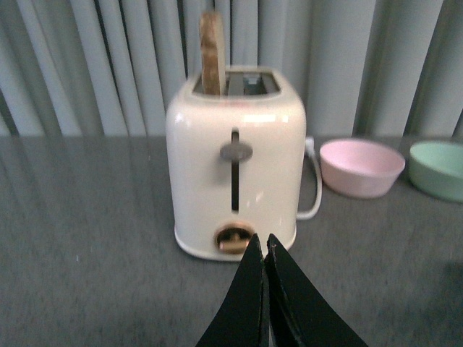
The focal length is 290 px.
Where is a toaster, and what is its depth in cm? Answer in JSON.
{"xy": [235, 142], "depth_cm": 21.9}
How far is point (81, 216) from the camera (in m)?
0.374
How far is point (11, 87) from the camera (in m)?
0.574
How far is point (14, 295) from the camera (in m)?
0.268
